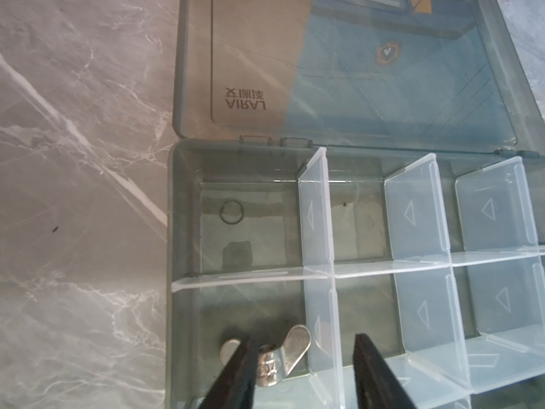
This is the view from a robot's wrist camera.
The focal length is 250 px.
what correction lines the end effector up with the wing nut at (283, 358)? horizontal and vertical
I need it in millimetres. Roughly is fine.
12 mm left / 48 mm down
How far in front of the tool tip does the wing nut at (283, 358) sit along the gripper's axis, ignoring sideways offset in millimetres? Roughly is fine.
approximately 30 mm
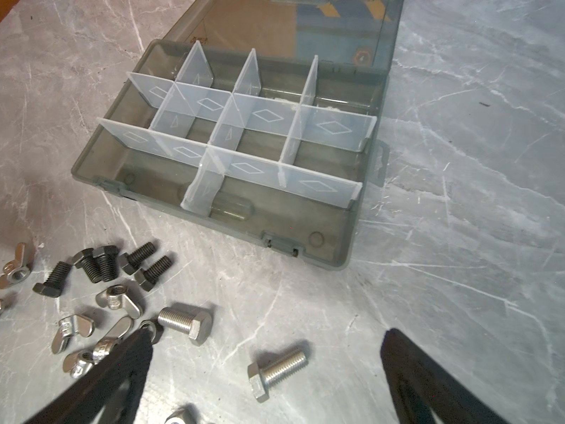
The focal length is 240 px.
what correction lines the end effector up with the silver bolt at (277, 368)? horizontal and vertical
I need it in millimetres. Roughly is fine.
11 mm right / 115 mm down
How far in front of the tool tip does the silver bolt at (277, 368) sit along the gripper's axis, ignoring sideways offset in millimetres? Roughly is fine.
approximately 58 mm
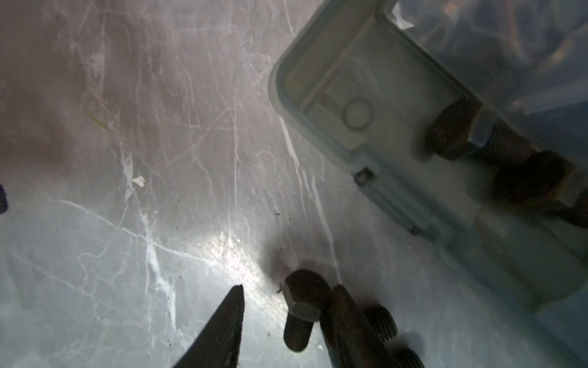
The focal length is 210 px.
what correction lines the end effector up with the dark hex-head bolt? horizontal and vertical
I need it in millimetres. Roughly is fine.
8 mm right / 0 mm down
